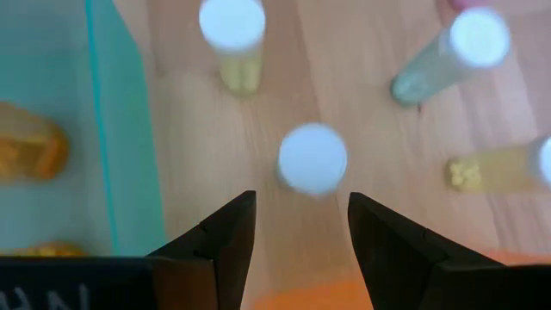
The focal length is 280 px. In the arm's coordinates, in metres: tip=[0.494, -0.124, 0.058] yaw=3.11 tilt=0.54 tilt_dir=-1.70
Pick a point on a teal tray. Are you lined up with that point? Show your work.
Teal tray: pixel (71, 67)
Spot straight below the gripper: (290, 208)
Offset right in the picture ≈ -0.130 m
Offset up in the picture ≈ 0.081 m
Picture right, in the arm's axes = (cos(yaw), sin(yaw)) = (cos(3.11), sin(3.11)) = (-1.000, 0.032)
Picture up, in the arm's axes = (-sin(yaw), cos(yaw)) = (-0.032, -1.000)
Move = offset right · picture right + offset up · picture up = -0.130 · (-1.000, 0.032) + 0.081 · (-0.032, -1.000) = (0.127, -0.085) m
Goal = tip + move = (0.494, -0.124) + (0.127, -0.085) = (0.621, -0.209) m
Length of the move = √(0.127² + (-0.085)²) = 0.153 m
Lined up (within 0.02 m)? 0.153 ≥ 0.02, so no
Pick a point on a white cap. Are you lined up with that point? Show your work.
White cap: pixel (312, 160)
Spot straight below the gripper: (290, 208)
Offset right in the picture ≈ 0.002 m
Offset up in the picture ≈ 0.016 m
Picture right, in the arm's axes = (cos(yaw), sin(yaw)) = (cos(3.11), sin(3.11)) = (-1.000, 0.032)
Picture up, in the arm's axes = (-sin(yaw), cos(yaw)) = (-0.032, -1.000)
Move = offset right · picture right + offset up · picture up = 0.002 · (-1.000, 0.032) + 0.016 · (-0.032, -1.000) = (-0.003, -0.016) m
Goal = tip + move = (0.494, -0.124) + (-0.003, -0.016) = (0.491, -0.140) m
Length of the move = √((-0.003)² + (-0.016)²) = 0.016 m
Lined up (within 0.02 m)? 0.016 < 0.02, so yes
